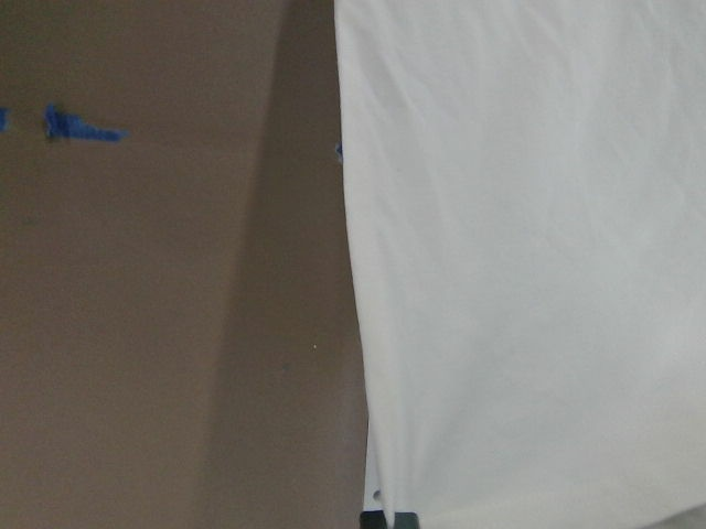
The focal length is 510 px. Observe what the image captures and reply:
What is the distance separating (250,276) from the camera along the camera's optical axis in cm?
25.1

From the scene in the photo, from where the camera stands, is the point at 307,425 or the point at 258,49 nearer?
the point at 258,49

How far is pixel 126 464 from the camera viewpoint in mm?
252

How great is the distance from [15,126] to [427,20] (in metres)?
0.189

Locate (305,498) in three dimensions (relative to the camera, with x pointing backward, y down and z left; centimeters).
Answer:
(-27.6, 12.5, 2.6)

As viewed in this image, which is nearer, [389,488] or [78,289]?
[389,488]

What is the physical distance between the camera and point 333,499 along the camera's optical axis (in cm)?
28.0

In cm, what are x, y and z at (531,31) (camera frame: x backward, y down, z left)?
(-25.4, -11.7, -8.8)

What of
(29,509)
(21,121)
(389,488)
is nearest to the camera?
(389,488)

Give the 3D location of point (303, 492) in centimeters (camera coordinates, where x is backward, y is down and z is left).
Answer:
(-27.5, 12.1, 2.7)

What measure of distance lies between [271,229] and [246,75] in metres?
0.072

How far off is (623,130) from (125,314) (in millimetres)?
275

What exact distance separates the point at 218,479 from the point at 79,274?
0.123 metres

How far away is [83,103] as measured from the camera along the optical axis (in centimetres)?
22.4

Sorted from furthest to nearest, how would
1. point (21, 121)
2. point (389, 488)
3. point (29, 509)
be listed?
1. point (29, 509)
2. point (21, 121)
3. point (389, 488)

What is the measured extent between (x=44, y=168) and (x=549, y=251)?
24.3cm

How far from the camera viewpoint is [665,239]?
0.294 meters

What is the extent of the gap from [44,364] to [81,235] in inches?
2.47

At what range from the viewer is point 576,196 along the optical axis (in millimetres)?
271

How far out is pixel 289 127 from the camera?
0.802 ft

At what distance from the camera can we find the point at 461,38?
246 mm

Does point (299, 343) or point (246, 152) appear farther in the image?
point (299, 343)

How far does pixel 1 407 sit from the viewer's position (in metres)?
0.235
